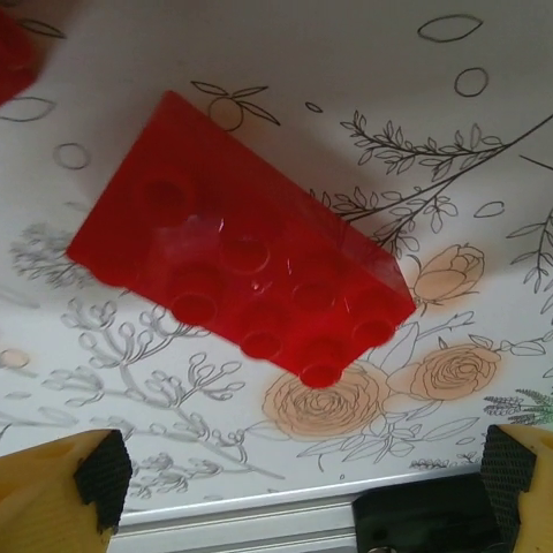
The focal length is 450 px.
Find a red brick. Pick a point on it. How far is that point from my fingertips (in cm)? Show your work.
Where the fingertips would meet: pixel (307, 447), depth ≈ 9.3 cm
Red brick: pixel (241, 282), depth ≈ 8.6 cm
Ahead = object depth - fingertip depth = 8.6 - 9.3 = -0.7 cm
Right of the fingertips ≈ -1.3 cm
Down from the fingertips ≈ -3.4 cm
Distance = √(ahead² + right² + down²) = √((-0.7)² + (-1.3)² + (-3.4)²) = 3.7 cm
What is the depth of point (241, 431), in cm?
14.8
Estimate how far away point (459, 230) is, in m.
0.107
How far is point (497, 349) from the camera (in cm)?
13.4
